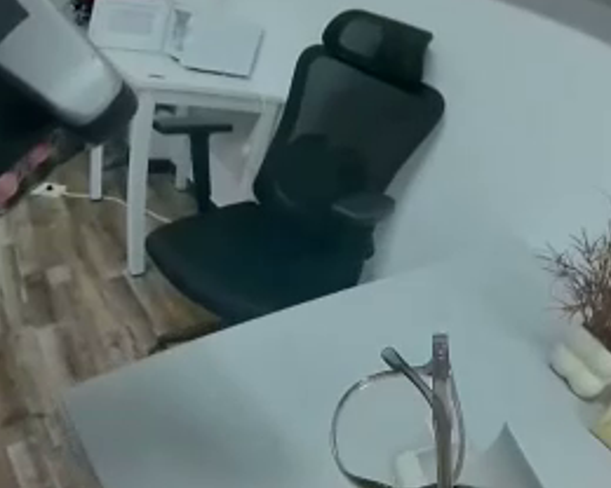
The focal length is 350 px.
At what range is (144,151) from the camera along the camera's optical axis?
1.305 meters

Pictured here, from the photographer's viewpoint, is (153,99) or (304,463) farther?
(153,99)

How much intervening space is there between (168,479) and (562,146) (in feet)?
3.333

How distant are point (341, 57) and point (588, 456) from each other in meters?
1.234

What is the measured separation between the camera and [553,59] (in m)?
0.754

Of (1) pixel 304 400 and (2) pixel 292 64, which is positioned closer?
(1) pixel 304 400

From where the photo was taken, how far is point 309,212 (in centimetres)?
122.0

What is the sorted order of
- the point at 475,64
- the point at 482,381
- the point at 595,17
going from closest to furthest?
the point at 482,381 < the point at 595,17 < the point at 475,64

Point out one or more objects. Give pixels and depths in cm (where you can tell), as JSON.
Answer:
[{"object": "small vase", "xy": [588, 364], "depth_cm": 33.1}, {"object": "glasses", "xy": [445, 432]}]

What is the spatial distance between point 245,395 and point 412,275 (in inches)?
12.88

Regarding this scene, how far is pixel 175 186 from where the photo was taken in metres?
2.256

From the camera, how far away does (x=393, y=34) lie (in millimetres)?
1020

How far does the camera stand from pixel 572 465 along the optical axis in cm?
24.6

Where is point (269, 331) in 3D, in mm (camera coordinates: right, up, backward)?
(-38, -86, -361)

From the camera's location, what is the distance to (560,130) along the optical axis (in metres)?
0.761

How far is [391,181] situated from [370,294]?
0.710 metres

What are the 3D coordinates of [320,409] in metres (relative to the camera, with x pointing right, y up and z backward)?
(0.006, -0.139, -0.289)

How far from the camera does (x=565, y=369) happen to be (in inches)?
14.28
